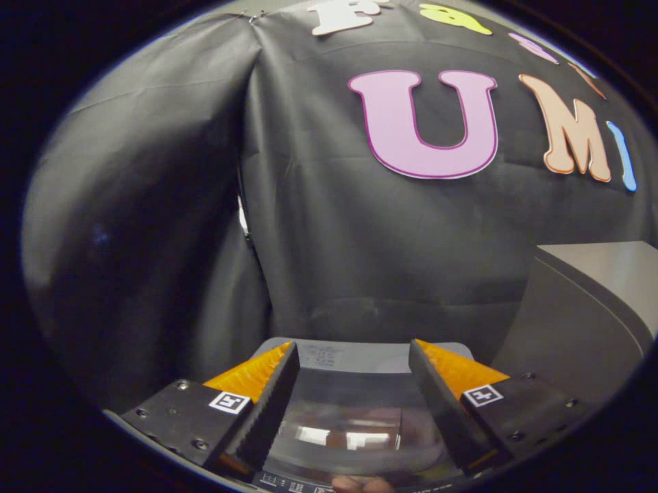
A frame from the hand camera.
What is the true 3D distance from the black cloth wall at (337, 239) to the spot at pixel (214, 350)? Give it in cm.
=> It comes to 38.5 cm.
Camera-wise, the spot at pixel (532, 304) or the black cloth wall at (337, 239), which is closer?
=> The spot at pixel (532, 304) is closer to the camera.
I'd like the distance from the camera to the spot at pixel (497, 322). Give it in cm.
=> The depth is 40.5 cm.
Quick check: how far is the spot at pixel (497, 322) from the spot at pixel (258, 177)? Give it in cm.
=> Roughly 65.8 cm.
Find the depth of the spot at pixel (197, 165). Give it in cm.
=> It's roughly 32.3 cm from the lens.
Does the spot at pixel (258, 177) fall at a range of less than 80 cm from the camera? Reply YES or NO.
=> YES
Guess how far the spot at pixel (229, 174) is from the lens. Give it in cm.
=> Maybe 40.0 cm.
